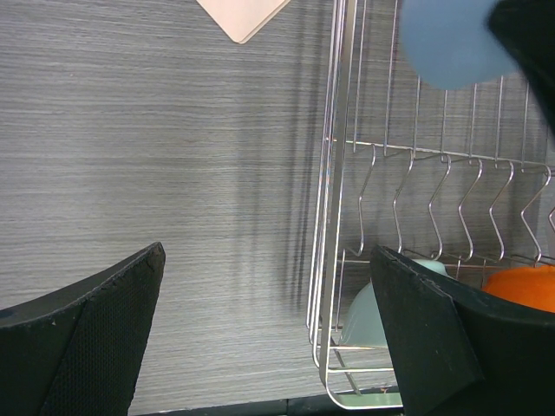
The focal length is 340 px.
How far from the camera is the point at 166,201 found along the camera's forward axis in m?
0.299

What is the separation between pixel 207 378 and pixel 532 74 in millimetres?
324

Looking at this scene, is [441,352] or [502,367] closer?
[502,367]

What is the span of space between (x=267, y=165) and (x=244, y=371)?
0.638 ft

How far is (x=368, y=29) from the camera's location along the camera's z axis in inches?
12.82

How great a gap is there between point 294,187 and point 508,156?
0.240 meters

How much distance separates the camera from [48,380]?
0.070 metres

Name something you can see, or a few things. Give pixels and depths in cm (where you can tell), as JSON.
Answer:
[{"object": "dish rack", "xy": [327, 216]}, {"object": "table", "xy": [130, 130], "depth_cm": 29.0}, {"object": "pale green bowl", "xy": [369, 316], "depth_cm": 24.4}]

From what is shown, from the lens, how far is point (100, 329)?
0.092 meters

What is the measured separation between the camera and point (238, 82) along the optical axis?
0.305m

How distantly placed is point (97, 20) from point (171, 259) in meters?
0.211

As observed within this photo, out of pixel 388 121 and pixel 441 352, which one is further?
pixel 388 121

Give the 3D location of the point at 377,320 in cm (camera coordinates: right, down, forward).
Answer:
(6.9, 7.7, 23.7)

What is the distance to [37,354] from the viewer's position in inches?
2.64

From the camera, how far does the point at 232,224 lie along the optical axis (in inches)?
12.24

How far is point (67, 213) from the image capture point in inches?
11.18

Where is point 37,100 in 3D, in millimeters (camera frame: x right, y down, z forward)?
(-197, -90, 275)

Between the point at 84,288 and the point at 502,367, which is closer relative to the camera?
the point at 502,367
